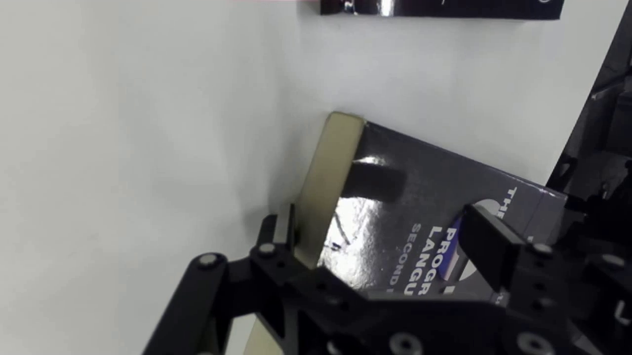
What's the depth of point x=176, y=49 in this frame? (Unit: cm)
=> 11.2 cm.
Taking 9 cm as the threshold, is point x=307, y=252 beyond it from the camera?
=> Yes.
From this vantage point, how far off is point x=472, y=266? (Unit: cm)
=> 21.4 cm.
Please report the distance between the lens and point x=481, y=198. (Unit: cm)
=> 19.7 cm.
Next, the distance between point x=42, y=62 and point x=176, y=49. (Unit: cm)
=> 3.7 cm.
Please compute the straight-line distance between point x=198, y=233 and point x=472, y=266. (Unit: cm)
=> 17.0 cm.
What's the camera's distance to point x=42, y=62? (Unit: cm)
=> 9.6 cm.
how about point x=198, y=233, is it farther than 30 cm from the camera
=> No.
